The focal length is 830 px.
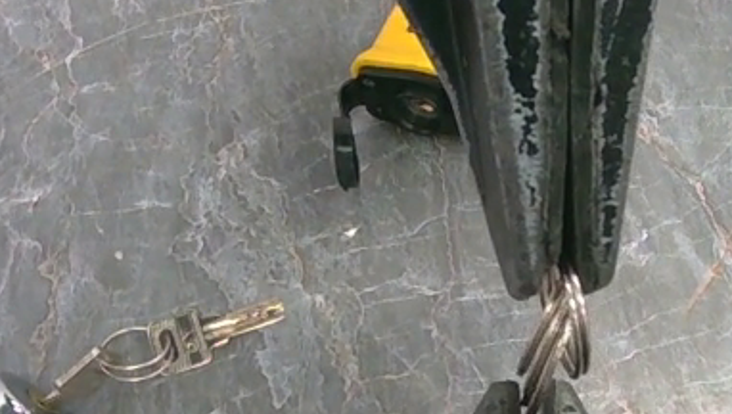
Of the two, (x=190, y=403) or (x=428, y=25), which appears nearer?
(x=428, y=25)

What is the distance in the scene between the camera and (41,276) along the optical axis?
0.960ft

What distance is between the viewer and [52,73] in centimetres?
33.3

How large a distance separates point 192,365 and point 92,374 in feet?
0.090

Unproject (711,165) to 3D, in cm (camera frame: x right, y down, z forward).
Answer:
(11.8, -1.5, 27.0)

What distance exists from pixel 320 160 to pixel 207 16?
3.10 inches

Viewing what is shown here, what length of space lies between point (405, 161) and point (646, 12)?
0.211 meters

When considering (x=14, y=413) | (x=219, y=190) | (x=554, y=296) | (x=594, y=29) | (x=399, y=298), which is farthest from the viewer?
(x=219, y=190)

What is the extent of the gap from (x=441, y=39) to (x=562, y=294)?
0.120 ft

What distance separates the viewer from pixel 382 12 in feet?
1.064

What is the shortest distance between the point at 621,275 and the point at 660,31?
0.101 meters

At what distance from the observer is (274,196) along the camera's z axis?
29.3cm

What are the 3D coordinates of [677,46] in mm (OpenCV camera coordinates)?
(114, -60, 296)

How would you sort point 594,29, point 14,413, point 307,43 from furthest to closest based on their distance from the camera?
point 307,43
point 14,413
point 594,29

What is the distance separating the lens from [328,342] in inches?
10.39

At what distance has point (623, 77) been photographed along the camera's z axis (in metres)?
0.083

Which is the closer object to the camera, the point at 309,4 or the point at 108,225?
the point at 108,225

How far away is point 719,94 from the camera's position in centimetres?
28.4

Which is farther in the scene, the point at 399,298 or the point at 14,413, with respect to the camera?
the point at 399,298

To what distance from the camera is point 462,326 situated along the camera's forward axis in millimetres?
258

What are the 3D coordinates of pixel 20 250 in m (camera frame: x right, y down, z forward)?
(-0.110, 0.015, 0.299)

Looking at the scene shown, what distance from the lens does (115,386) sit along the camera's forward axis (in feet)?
0.884

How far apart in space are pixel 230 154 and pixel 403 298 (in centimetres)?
8.2
